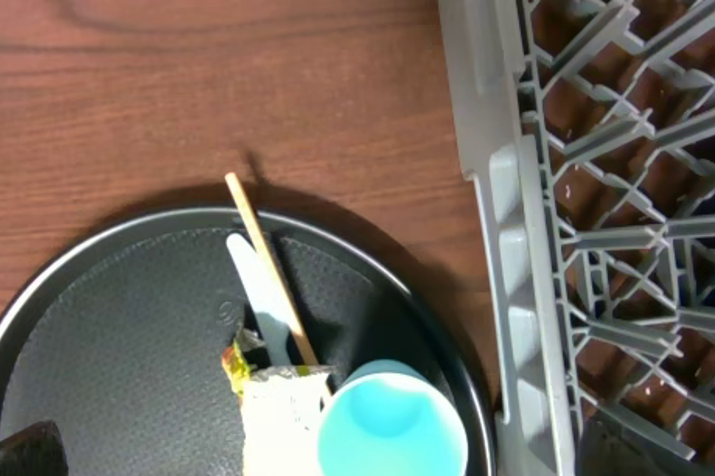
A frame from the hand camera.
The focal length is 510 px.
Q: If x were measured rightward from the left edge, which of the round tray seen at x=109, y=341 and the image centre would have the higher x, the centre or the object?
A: the centre
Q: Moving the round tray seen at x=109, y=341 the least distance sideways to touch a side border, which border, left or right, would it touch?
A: left
